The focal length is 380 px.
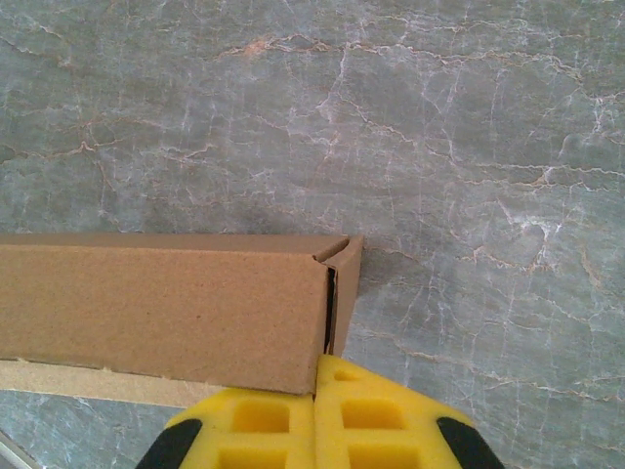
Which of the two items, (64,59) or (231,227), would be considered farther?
(64,59)

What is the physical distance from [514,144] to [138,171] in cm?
25.0

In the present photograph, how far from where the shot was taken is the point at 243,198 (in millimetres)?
257

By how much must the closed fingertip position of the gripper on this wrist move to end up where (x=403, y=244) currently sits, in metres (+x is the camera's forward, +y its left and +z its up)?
(0.138, -0.053, 0.027)

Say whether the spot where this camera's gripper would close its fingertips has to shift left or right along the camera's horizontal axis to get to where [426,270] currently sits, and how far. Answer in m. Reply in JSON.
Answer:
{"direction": "right", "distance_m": 0.065}

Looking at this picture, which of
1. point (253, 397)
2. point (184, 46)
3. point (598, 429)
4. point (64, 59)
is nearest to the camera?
point (253, 397)

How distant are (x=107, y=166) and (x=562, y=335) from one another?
0.320 meters

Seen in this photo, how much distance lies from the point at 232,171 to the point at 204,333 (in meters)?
0.189

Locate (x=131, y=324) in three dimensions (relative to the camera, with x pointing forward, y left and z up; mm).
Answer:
(89, 43, -22)

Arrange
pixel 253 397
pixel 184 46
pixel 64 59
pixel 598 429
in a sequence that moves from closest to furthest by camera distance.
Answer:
pixel 253 397
pixel 598 429
pixel 184 46
pixel 64 59

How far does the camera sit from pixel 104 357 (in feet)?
0.286

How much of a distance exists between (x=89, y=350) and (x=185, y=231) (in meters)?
0.185

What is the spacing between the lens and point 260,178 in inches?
9.99

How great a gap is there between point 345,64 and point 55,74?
0.754ft

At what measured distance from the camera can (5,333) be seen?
0.096 meters

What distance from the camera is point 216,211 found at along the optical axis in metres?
0.262

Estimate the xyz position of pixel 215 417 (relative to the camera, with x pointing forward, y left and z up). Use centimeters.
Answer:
(6.4, 1.7, -3.2)

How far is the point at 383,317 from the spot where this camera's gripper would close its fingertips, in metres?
0.148

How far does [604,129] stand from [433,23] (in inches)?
4.43

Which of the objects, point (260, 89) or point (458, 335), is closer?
point (458, 335)

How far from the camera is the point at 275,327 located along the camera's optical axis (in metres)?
0.080

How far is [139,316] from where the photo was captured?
8.9 cm

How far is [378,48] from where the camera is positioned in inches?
9.25

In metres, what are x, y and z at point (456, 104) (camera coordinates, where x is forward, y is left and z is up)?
(0.224, -0.083, 0.075)

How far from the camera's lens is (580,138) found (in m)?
0.208

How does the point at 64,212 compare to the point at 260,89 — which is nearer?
the point at 260,89

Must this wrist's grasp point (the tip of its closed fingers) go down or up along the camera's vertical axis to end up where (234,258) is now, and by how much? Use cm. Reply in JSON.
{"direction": "up", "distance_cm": 2.9}
